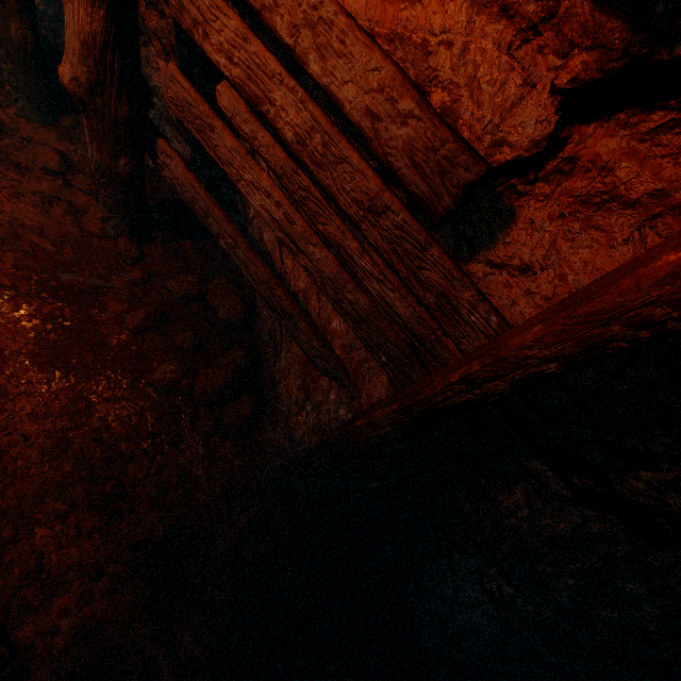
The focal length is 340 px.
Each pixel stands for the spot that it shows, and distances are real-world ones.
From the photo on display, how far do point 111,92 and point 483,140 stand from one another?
2180 mm

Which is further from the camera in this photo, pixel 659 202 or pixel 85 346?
pixel 85 346

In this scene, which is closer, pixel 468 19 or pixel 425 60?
pixel 468 19

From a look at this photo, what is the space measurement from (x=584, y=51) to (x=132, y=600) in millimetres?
3196

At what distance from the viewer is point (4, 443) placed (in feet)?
6.82

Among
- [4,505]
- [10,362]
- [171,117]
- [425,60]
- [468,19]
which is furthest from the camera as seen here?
[171,117]

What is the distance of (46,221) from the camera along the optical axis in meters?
2.82

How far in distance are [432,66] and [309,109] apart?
0.51 metres

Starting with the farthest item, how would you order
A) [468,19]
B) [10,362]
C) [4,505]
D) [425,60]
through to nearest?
[10,362] > [4,505] > [425,60] > [468,19]

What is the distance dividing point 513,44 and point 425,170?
0.43m

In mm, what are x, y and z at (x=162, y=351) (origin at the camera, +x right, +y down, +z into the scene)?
(-1431, 90, 2734)

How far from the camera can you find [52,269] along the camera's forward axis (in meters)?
2.59

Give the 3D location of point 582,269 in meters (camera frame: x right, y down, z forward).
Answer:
(0.81, -0.24, 1.14)

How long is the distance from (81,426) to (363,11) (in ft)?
9.18

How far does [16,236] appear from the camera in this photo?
104 inches

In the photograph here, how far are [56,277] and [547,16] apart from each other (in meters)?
3.22

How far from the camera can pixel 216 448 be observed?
2.55 meters

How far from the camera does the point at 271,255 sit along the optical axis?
108 inches

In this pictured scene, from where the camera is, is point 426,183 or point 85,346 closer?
point 426,183

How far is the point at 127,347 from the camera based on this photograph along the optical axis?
8.64 ft

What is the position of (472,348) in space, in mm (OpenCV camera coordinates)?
(551, 33, 1417)

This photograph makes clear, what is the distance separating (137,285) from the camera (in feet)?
9.48

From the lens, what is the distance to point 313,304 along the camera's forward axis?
2.41m
